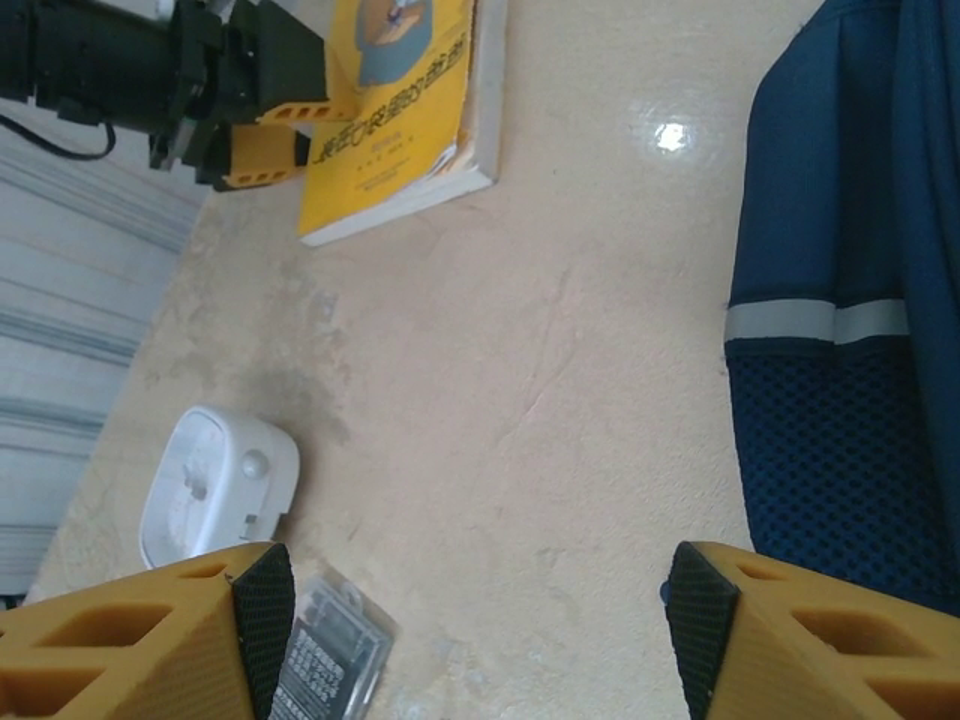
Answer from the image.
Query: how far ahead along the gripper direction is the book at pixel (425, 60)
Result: 293 millimetres
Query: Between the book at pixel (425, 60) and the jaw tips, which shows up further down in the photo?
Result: the jaw tips
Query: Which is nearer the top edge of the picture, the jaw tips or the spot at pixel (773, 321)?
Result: the spot at pixel (773, 321)
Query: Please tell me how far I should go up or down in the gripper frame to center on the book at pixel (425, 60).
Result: 72 millimetres up
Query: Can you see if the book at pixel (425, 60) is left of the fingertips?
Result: yes
